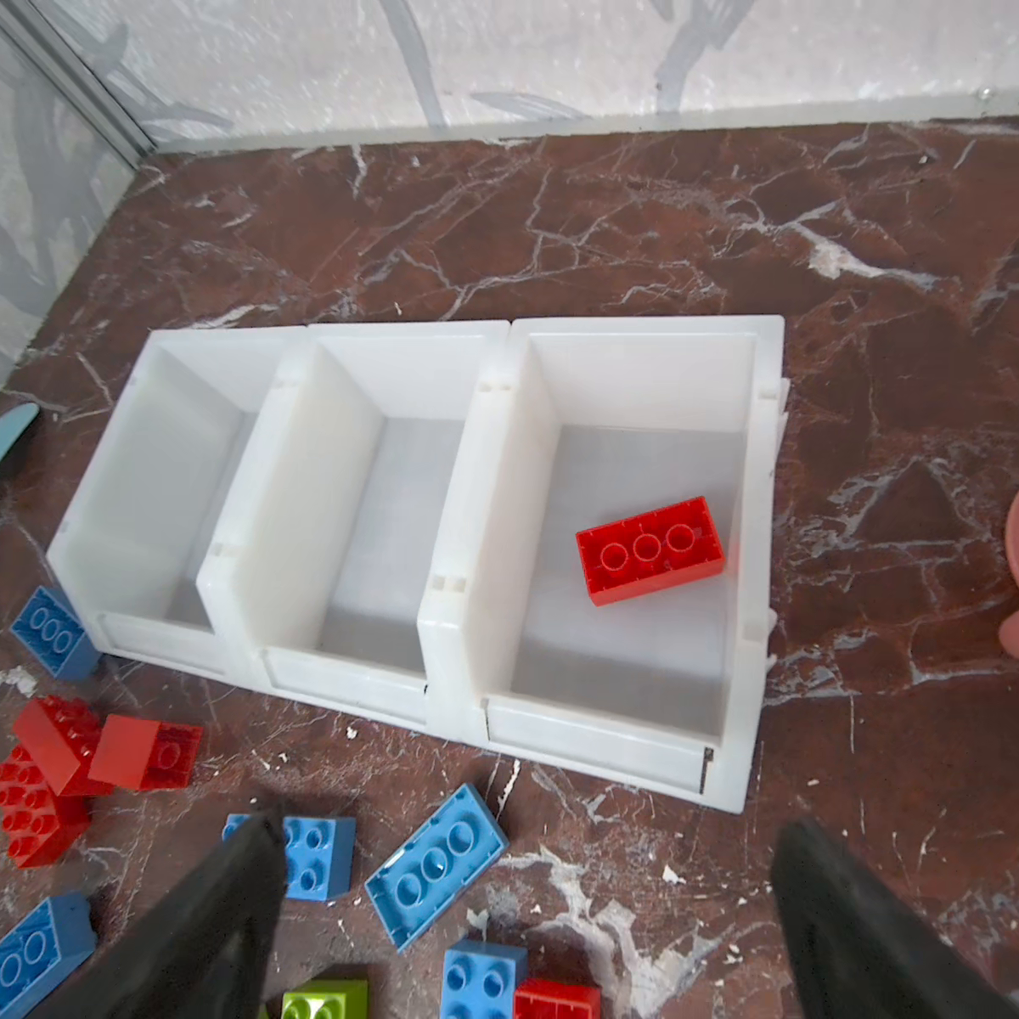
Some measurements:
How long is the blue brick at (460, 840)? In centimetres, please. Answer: 6.8 centimetres
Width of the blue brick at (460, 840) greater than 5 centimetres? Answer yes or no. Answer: no
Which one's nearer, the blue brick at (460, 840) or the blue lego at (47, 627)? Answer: the blue brick
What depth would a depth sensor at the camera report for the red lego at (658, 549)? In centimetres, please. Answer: 27.6 centimetres
